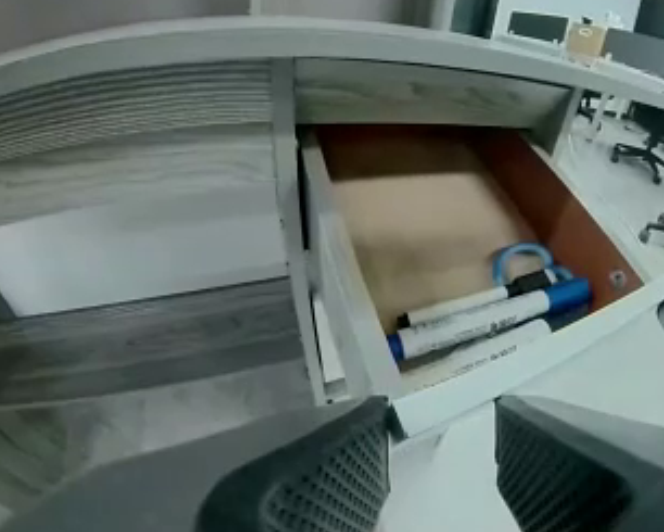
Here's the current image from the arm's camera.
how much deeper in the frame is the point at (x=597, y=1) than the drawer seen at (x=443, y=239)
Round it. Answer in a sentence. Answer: Relative to the camera, the point at (x=597, y=1) is deeper than the drawer seen at (x=443, y=239) by 192 cm.
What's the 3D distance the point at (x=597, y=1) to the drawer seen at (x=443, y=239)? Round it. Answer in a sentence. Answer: The estimated distance from the drawer seen at (x=443, y=239) to the point at (x=597, y=1) is 448 cm.
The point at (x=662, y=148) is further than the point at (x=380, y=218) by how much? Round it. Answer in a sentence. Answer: The point at (x=662, y=148) sits deeper in the scene than the point at (x=380, y=218), by 149 cm.
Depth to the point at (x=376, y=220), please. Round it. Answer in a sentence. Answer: The range from the camera to the point at (x=376, y=220) is 23 cm.
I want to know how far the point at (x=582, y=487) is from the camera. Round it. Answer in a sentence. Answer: From the lens, the point at (x=582, y=487) is about 6 cm away.
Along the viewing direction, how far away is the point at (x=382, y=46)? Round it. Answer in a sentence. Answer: Seen from the camera, the point at (x=382, y=46) lies at a depth of 11 cm.
